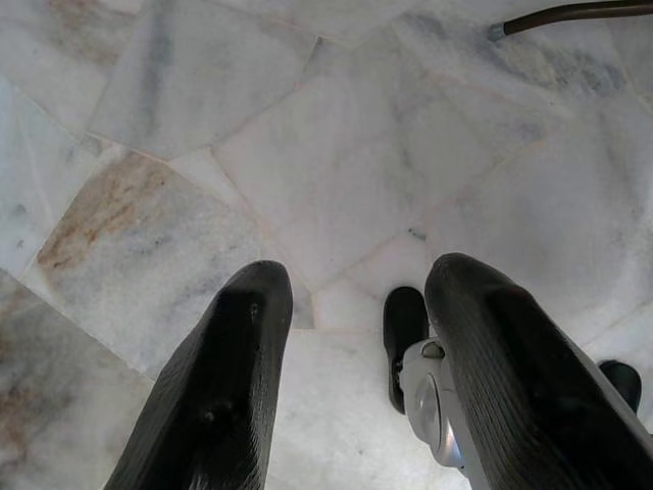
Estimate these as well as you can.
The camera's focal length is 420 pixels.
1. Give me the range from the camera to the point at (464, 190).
691 mm.
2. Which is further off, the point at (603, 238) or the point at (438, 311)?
The point at (603, 238).
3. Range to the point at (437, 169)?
698 mm.
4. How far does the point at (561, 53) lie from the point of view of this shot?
706 mm.
